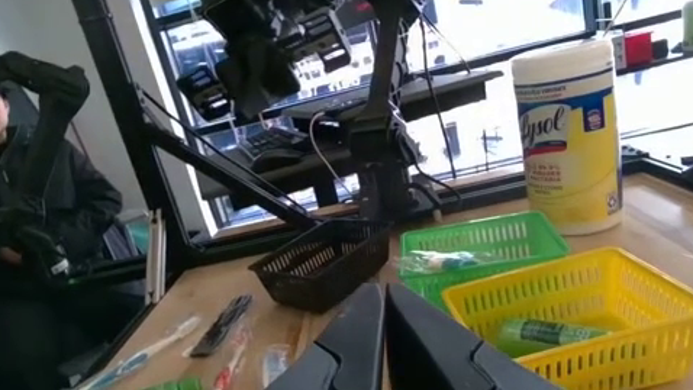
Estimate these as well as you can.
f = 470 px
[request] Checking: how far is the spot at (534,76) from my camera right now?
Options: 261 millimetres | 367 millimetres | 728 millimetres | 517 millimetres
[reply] 517 millimetres
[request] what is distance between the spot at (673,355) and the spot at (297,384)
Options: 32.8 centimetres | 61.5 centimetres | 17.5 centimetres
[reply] 32.8 centimetres
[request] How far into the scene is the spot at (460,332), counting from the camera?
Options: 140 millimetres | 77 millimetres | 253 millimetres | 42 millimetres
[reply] 77 millimetres
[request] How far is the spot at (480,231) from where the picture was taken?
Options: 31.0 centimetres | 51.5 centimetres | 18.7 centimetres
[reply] 51.5 centimetres
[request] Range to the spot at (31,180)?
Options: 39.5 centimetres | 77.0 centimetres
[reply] 77.0 centimetres
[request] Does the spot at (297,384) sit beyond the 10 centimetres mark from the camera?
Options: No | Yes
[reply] No
